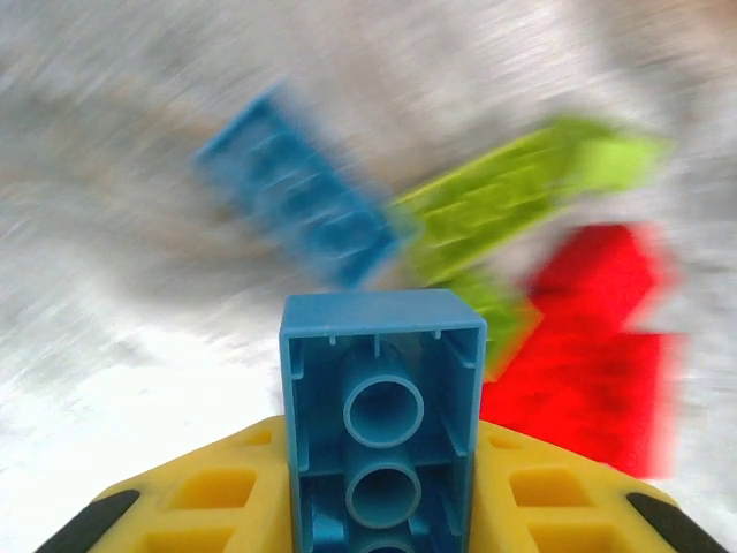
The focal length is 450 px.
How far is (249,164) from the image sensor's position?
5.26 inches

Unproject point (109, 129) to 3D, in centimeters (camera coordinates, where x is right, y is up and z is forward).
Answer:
(-8.3, 4.6, 14.0)

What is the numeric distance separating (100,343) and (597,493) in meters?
0.145

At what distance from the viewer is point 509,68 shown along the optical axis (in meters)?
0.186

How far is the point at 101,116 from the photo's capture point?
0.139m

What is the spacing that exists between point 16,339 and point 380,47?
0.511 ft

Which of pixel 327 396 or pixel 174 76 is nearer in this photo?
pixel 327 396

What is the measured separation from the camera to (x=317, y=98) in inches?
6.33

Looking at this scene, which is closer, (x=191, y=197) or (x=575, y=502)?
(x=575, y=502)

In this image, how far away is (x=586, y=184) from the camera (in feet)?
0.557

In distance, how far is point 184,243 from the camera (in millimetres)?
150

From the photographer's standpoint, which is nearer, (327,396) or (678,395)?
(327,396)

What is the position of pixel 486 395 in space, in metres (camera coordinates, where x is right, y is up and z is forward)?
(0.043, -0.045, 0.173)

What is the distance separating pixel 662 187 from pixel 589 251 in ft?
0.249

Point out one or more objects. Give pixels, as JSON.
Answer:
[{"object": "blue lego", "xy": [384, 380]}]

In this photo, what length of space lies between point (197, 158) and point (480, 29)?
4.80 inches

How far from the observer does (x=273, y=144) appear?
5.32 inches

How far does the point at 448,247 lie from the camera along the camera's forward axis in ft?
0.528
